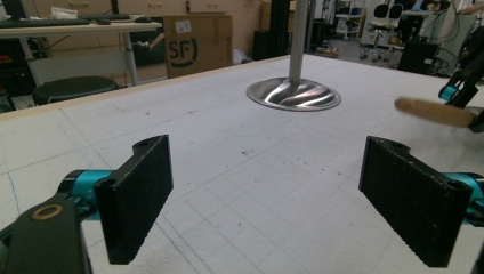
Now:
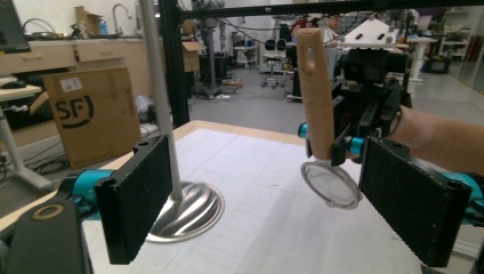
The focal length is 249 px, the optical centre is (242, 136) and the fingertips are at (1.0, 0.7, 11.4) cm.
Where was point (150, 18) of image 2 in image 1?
out of view
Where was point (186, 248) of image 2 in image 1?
[304, 115]
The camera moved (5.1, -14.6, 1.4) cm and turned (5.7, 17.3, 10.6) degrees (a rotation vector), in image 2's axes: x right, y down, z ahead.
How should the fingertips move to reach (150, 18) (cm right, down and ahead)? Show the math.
Match in image 1: out of view, so can't triangulate
Estimated depth ≈ 28.3 cm
Right of the camera ≈ -10.6 cm
Down from the camera ≈ -13.6 cm
From the fingertips = (right, down, depth) − fingertips = (-10.6, -13.6, 28.3) − (1.0, 0.7, 11.4) = (-11.6, -14.3, 16.9) cm
Between the fingers? no
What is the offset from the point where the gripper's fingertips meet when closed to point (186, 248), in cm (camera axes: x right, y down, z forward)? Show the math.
Match in image 1: (304, 115)
Lens distortion: small
With the camera's turn undone = (304, 115) rotated by (-5.7, -17.3, -10.6) degrees = (225, 136)
Parallax in y = 136 − 248 = -112 px
Pixels from centre = 136 − 136 = 0 px
Depth = (focal length × move down − pixels from centre × move ahead) / parallax = (249 × (-14.6) − 0 × 1.4) / (-112) = (-3635.4 − 0) / (-112) = -3635.4 / (-112) = 32.5 cm
Right of the camera = (x − centre x) × depth / focal length = (186 − 242) × 32.5 / 249 = -7.3 cm
Down from the camera = (y − centre y) × depth / focal length = (248 − 136) × 32.5 / 249 = 14.6 cm
From the fingertips = (right, down, depth) − fingertips = (-7.3, 14.6, 32.5) − (1.0, 0.7, 11.4) = (-8.3, 13.9, 21.1) cm
Between the fingers? no
